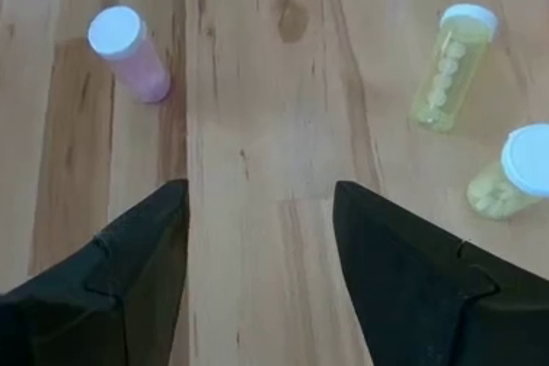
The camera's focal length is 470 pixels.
- Relative to the small pink bottle at (118, 35), where is the small white cap at (546, 161) along the camera's left/right, up/down and forward/back axes? Report lengths in centimetres. Count left and down and forward as positive.
= (-16.4, +5.4, -5.5)
- is the small pink bottle narrow enough for a gripper opening of 1 centimeter? Reply YES or NO.
= NO
